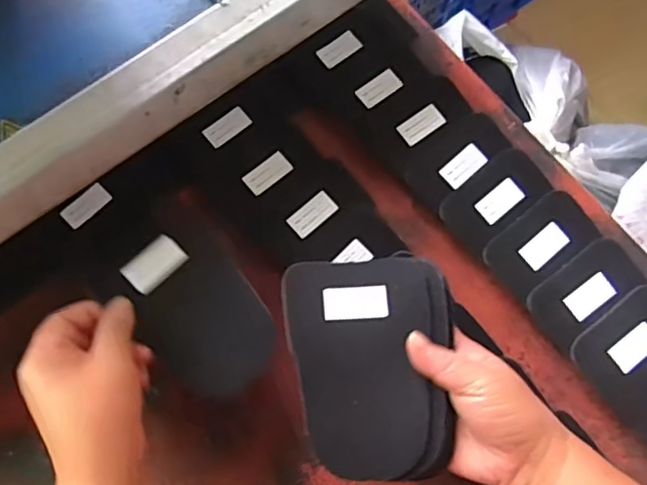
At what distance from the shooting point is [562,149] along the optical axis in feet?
3.187

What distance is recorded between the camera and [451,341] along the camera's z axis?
38.7cm

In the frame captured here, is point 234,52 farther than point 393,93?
No

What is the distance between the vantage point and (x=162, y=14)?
1.309ft

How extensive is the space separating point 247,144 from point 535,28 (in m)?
1.799

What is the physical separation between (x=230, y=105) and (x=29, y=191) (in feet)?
0.631

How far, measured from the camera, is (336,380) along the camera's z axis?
0.377 metres

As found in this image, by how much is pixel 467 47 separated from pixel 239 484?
896 mm

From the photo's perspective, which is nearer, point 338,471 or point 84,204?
point 338,471

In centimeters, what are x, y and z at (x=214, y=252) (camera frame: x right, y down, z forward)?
(-7.8, 0.7, 41.4)

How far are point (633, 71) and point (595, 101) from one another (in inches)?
5.79

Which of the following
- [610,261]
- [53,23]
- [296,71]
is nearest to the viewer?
[53,23]

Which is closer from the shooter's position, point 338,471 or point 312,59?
point 338,471

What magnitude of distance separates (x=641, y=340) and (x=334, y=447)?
259 millimetres

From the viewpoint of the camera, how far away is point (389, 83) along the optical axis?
518 mm

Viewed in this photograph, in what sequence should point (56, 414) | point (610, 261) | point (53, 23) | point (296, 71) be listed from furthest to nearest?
point (296, 71) → point (610, 261) → point (53, 23) → point (56, 414)

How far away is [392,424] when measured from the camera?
37.0 cm

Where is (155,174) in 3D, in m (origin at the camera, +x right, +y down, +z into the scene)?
(-0.141, -0.057, 0.480)

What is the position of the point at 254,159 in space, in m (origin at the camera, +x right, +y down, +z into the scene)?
(-0.059, -0.071, 0.496)

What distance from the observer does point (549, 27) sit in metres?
1.942

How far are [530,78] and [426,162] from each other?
712 millimetres

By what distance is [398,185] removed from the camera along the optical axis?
19.56 inches

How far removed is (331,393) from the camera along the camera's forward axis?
0.375 m
